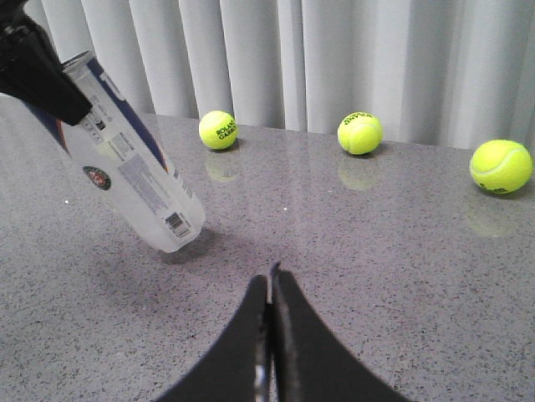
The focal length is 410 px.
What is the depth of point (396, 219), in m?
0.504
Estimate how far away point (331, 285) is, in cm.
41.4
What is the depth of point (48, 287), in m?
0.453
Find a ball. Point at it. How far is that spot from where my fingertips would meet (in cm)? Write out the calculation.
Where the fingertips would meet: at (275, 304), depth: about 11.7 cm
Ball: at (502, 162), depth: about 50.1 cm
Forward = object depth - fingertip depth = 50.1 - 11.7 = 38.4 cm
Right of the fingertips: about 28.4 cm
Down from the fingertips: about -6.6 cm
Distance = sqrt(forward^2 + right^2 + down^2) = sqrt(38.4^2 + 28.4^2 + (-6.6)^2) = 48.2 cm
